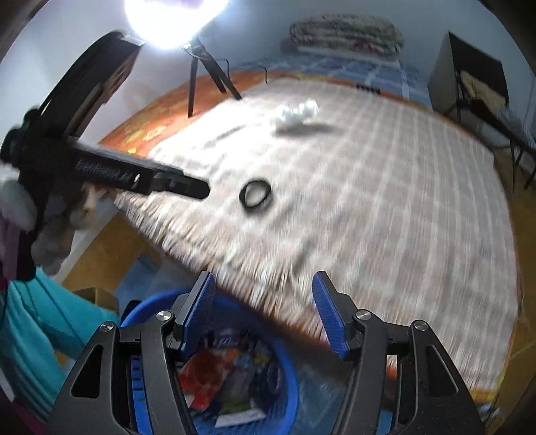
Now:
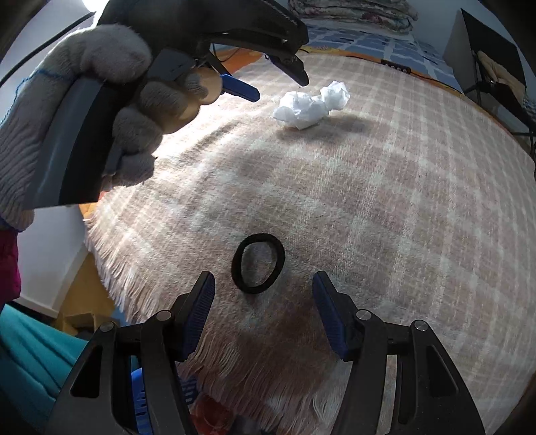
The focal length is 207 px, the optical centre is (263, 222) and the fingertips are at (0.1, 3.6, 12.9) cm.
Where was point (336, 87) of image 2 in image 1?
[310, 104]
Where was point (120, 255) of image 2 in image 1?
[155, 200]
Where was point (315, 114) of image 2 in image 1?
[295, 122]
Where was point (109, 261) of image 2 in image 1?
[145, 205]
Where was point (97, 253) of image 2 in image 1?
[132, 204]
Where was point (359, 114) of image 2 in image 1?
[327, 122]
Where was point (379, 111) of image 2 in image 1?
[342, 120]
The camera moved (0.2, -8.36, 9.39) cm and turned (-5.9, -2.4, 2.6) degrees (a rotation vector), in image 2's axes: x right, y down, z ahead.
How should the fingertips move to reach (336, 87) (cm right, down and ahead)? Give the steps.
Match in image 1: (310, 104)
Lens distortion: too large to triangulate
Estimated depth ≈ 17.5 cm
Right of the camera ≈ 7.7 cm
Down from the camera ≈ -14.3 cm
From the fingertips = (right, down, depth) - fingertips = (7.7, -14.3, 17.5) - (0.1, 3.6, 12.9) = (7.6, -17.9, 4.6) cm
Between the fingers? no
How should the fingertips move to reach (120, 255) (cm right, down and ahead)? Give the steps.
Match in image 1: (155, 200)
Lens distortion: too large to triangulate
Estimated depth ≈ 17.3 cm
Right of the camera ≈ -14.6 cm
Down from the camera ≈ 3.4 cm
From the fingertips = (right, down, depth) - fingertips = (-14.6, 3.4, 17.3) - (0.1, 3.6, 12.9) = (-14.7, -0.2, 4.4) cm
Between the fingers? no
